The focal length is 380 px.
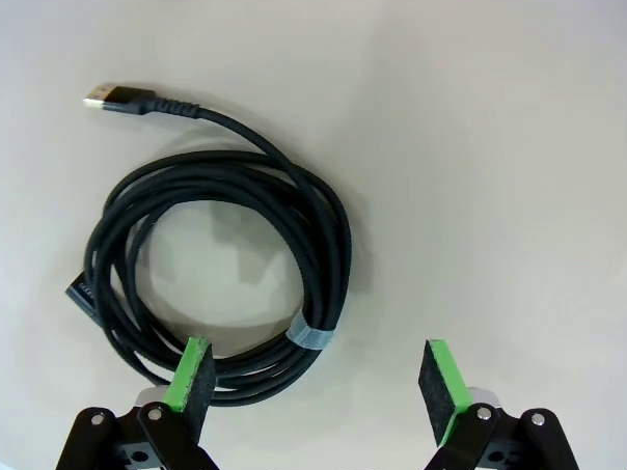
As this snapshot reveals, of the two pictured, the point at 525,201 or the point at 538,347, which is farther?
the point at 538,347

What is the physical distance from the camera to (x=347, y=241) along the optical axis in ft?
0.537

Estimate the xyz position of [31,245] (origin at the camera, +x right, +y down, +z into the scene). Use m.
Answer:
(-0.172, 0.005, 0.187)

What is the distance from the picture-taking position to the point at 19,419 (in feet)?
0.884

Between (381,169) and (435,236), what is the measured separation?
40 mm

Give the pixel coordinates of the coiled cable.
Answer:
[219, 281]

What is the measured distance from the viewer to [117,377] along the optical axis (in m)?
0.220

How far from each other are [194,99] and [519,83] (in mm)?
142

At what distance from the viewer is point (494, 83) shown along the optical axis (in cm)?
14.1

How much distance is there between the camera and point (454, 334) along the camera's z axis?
0.617 ft

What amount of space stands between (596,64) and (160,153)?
0.211 metres

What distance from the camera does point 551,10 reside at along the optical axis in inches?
4.90

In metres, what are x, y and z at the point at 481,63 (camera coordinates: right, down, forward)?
(0.071, -0.072, 0.138)

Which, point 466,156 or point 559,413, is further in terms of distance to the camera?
point 559,413

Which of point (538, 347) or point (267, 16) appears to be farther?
point (538, 347)

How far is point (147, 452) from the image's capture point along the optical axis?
0.085 m

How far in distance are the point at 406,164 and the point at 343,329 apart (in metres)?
0.089

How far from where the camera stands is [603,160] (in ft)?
0.483
